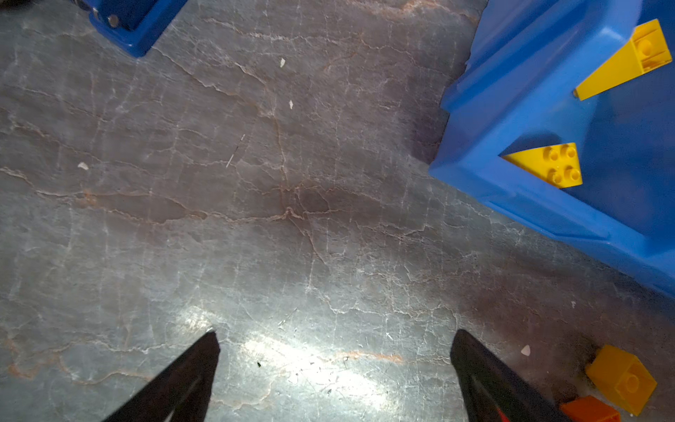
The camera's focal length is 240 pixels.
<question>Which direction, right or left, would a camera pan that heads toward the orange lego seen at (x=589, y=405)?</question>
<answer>right</answer>
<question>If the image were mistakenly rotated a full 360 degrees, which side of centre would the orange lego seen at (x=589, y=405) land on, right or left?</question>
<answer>right</answer>
